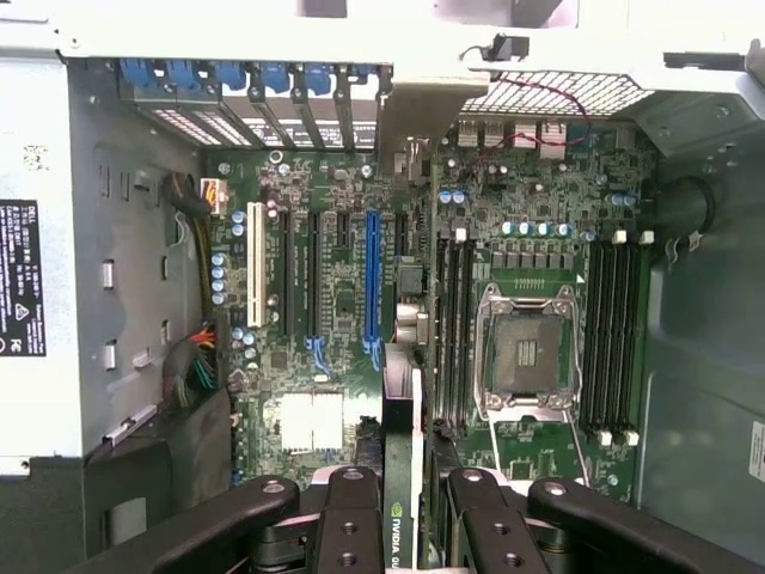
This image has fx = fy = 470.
Prompt: How much jaw opening does the CPU socket require, in centimetres?
Response: The breadth of the CPU socket is about 8 centimetres.

Prompt: Need depth of the CPU socket from the camera. Report lengths in centimetres.
Response: The CPU socket appears at a camera distance of 35 centimetres.

Prompt: How far does the camera sit from the motherboard near (x=325, y=268), in centimetres?
Response: The motherboard near (x=325, y=268) sits 34 centimetres from the camera.

